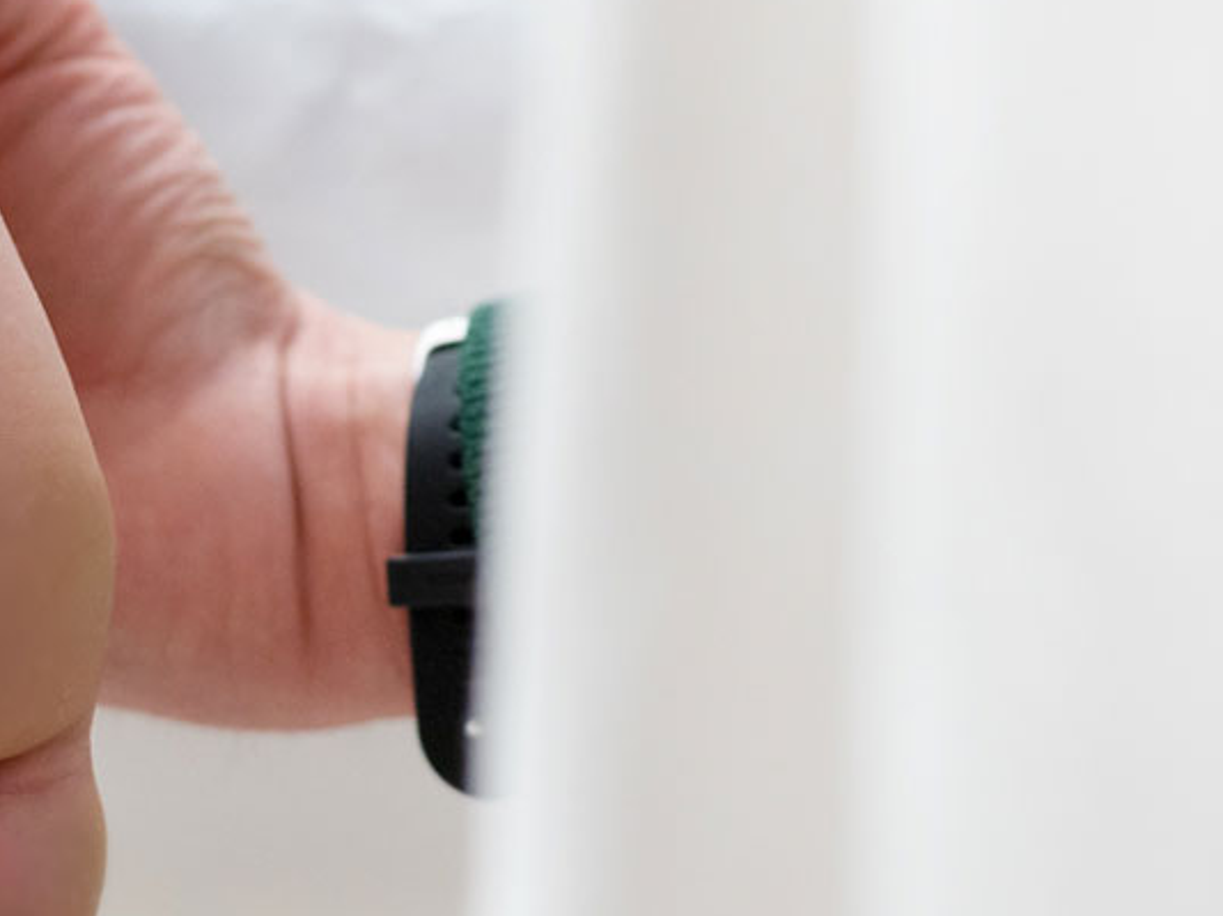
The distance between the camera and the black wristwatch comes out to 56.1 cm.
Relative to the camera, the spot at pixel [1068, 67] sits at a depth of 35.2 cm.
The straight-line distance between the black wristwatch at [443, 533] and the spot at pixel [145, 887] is 7.4 cm.
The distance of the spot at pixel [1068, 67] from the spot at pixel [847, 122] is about 2.1 cm.
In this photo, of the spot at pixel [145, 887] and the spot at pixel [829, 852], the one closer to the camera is the spot at pixel [829, 852].
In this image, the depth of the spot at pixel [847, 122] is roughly 36.1 cm.
